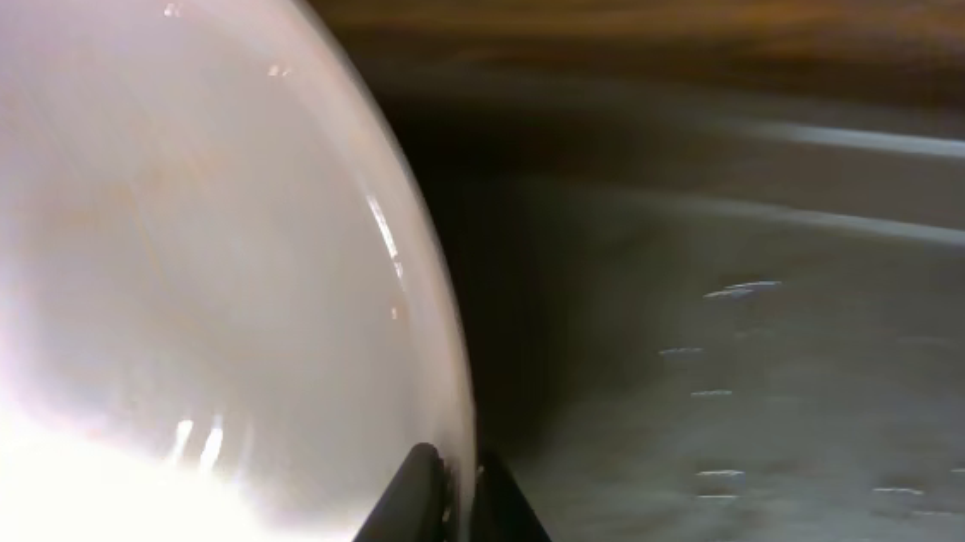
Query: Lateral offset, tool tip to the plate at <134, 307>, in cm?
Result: I'd say 6.8 cm to the left.
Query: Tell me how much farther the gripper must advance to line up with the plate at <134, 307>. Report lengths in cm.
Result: Looks like 3.2 cm.
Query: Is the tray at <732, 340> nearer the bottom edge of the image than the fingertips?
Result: No.
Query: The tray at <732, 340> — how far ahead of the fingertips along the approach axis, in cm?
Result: Close to 1.4 cm.
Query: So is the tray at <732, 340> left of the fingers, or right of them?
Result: That's right.
